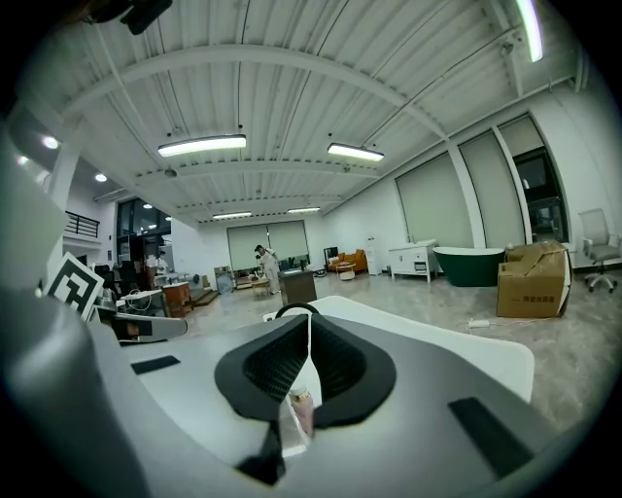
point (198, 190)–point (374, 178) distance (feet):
14.9
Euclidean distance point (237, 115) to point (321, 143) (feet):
4.8
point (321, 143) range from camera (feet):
7.6
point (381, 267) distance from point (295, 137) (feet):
13.2
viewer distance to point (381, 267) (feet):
13.8
